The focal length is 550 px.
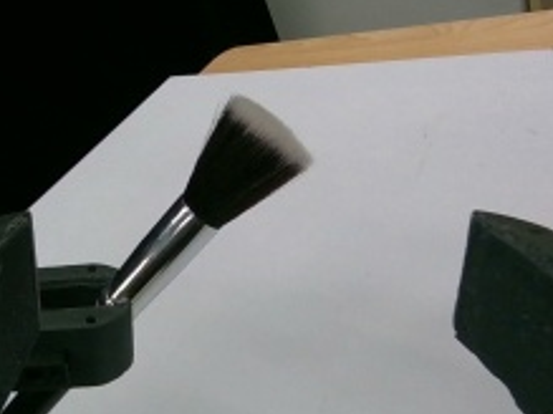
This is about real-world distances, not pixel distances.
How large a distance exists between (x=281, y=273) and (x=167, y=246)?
0.616ft

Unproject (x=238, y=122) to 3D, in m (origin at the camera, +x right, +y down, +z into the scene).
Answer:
(-0.009, -0.020, 0.131)

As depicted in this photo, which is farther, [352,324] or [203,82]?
[203,82]

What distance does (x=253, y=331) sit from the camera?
30.1 cm

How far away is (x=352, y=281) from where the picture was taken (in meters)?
0.303

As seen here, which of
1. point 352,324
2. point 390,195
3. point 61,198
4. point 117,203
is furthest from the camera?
point 61,198

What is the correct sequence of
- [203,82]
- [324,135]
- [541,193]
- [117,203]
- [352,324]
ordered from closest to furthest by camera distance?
[352,324] → [541,193] → [324,135] → [117,203] → [203,82]

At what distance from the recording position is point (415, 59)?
45.9 centimetres

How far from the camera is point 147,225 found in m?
0.419

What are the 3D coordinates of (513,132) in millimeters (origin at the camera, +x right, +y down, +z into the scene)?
(139, -44, 348)

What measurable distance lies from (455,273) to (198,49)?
4.722 ft

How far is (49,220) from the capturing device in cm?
48.9

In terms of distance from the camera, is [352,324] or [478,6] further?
[478,6]

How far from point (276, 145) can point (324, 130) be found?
0.305 metres

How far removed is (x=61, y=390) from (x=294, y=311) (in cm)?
17.3

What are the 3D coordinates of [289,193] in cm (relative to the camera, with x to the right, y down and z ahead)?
(0.7, -1.0, 38.4)

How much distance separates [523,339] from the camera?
7.9 cm

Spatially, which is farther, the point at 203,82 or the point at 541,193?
the point at 203,82

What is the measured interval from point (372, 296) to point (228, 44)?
144.2 cm

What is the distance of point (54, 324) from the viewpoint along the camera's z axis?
0.459 ft

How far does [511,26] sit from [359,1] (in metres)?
1.224

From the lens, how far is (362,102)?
44.1 cm

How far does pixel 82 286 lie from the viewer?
0.158m
